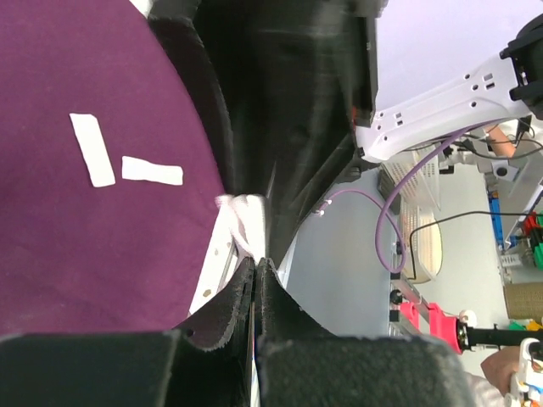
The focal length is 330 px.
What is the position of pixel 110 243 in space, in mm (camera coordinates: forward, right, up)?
(306, -155, -35)

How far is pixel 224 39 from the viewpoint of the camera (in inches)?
4.67

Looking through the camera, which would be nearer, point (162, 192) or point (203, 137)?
point (162, 192)

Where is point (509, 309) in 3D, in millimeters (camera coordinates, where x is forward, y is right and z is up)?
(2004, 1425, -630)

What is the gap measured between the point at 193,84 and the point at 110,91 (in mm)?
257

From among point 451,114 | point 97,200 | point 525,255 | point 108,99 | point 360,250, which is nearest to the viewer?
point 97,200

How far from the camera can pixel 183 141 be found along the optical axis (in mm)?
400

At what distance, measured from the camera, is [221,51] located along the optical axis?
12.0 cm

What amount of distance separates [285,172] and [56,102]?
25.6 cm

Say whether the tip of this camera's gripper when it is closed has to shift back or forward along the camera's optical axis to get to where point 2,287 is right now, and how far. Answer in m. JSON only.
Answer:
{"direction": "forward", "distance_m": 0.089}

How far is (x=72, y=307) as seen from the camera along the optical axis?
27.0 cm

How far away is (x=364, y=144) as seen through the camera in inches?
17.91

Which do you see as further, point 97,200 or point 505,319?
point 505,319

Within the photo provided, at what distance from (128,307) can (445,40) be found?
0.691m

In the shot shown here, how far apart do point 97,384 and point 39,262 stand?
286 mm

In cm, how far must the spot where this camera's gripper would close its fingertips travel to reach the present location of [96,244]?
21.3

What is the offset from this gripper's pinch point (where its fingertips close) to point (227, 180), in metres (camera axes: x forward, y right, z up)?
(0.009, -0.015, 0.037)

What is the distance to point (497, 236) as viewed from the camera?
232.2cm

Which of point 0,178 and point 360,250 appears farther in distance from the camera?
point 360,250

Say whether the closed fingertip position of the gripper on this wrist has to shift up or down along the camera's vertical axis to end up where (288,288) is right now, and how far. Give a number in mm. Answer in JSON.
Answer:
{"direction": "down", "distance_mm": 102}

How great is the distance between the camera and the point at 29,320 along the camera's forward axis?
0.807 feet

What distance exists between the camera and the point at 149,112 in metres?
0.368

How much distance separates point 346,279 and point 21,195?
1.839 ft

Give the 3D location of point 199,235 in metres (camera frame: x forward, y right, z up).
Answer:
(0.392, -0.091, -0.034)

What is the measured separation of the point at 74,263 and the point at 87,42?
216 mm

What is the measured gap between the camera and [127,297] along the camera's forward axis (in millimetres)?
308

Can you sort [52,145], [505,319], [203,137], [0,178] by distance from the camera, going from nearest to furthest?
[0,178]
[52,145]
[203,137]
[505,319]
